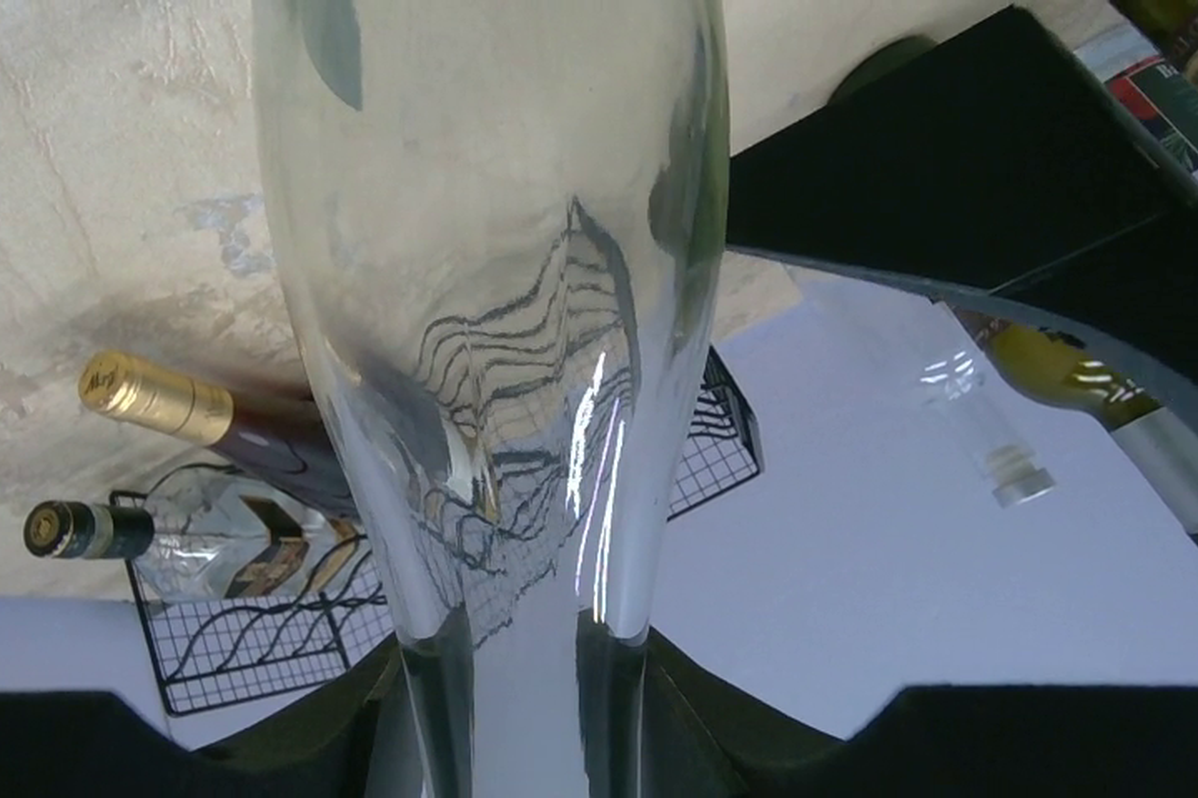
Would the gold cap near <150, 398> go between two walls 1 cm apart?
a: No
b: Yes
a
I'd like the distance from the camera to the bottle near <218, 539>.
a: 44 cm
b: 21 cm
a
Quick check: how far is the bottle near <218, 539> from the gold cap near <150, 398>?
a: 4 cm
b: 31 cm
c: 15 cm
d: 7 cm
c
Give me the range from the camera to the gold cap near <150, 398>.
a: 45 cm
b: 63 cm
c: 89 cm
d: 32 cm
d
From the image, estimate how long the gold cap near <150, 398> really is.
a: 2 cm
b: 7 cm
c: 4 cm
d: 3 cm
b
